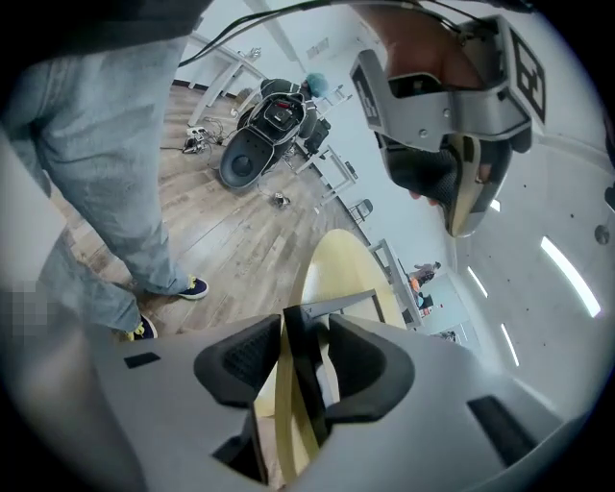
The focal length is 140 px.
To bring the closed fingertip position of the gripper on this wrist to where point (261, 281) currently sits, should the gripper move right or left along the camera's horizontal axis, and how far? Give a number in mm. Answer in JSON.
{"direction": "left", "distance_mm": 299}

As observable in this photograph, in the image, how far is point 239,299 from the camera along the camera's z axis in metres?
0.786

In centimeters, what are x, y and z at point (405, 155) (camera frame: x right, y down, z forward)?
(9.3, -8.4, 10.9)

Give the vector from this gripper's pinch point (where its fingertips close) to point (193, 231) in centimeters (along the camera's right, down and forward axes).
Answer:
(-64.9, -12.8, 62.0)

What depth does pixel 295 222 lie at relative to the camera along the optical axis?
1.664 m

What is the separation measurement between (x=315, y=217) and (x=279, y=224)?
915mm

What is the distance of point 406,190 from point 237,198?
4418 mm

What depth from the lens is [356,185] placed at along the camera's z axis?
12.622 ft

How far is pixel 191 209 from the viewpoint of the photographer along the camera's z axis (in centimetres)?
76.1

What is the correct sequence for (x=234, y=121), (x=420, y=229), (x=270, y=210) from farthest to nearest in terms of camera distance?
(x=420, y=229), (x=234, y=121), (x=270, y=210)

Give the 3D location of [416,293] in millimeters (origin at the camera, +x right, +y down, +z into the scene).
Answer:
(1060, 478, 1161)

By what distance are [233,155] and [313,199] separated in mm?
1728

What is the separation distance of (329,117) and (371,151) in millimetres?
1380

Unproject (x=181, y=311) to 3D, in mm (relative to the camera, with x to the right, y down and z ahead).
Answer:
(-579, 316, 515)

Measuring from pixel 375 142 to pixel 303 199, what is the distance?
280.5cm

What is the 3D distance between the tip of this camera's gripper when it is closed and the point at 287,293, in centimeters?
105.3

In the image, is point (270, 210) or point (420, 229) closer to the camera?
point (270, 210)

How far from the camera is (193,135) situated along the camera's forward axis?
853mm

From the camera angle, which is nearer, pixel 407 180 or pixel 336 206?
pixel 407 180

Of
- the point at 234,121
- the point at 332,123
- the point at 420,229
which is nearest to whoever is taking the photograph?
the point at 234,121

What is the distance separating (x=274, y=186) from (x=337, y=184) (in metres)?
2.792

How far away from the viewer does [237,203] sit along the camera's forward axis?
3.588ft

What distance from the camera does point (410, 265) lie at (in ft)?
16.011

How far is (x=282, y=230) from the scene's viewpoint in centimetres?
141.9

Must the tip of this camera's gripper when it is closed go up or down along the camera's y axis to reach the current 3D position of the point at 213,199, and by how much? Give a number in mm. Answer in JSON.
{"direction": "up", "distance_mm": 373}

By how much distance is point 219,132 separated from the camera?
126.3cm

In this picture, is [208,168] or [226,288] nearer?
[226,288]
